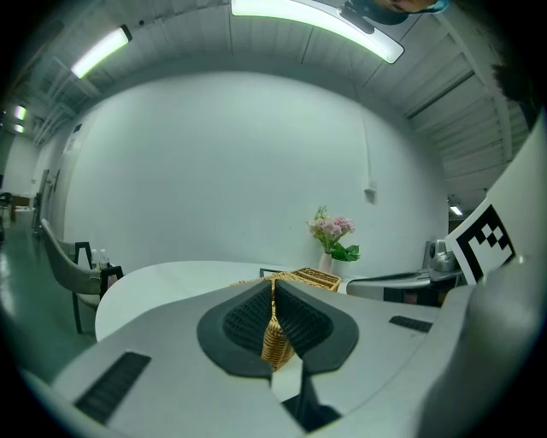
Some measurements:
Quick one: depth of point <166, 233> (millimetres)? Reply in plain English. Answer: Point <166, 233> sits about 628 mm away.
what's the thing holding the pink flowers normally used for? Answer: It's a vase, normally used to hold cut flowers and keep them in water.
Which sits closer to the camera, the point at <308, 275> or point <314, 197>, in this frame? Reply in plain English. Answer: The point at <308, 275> is nearer the lens.
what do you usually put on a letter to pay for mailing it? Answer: a postage stamp
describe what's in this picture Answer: A fisheye view past a gripper's jaws shows a white table with wicker items and a vase of pink flowers against a plain wall, with a chair to the left and a black and white marker on the right.
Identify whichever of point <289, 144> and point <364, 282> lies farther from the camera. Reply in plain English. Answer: My answer is point <289, 144>.
